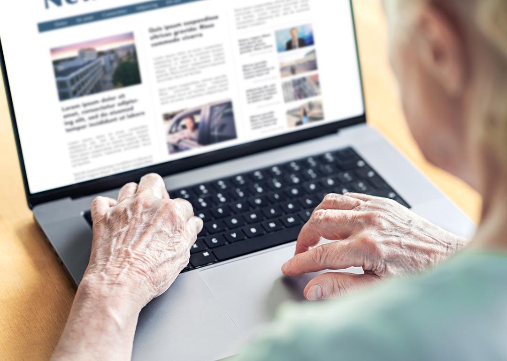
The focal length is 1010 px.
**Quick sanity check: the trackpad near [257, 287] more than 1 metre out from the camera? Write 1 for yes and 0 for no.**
0

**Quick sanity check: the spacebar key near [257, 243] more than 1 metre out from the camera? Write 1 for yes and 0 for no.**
0

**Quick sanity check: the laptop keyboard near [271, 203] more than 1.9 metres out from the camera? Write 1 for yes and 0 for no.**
0

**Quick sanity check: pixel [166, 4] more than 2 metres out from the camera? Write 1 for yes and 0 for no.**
0

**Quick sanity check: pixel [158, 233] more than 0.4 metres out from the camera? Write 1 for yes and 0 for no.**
1

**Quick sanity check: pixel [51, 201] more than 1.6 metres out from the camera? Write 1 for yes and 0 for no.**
0

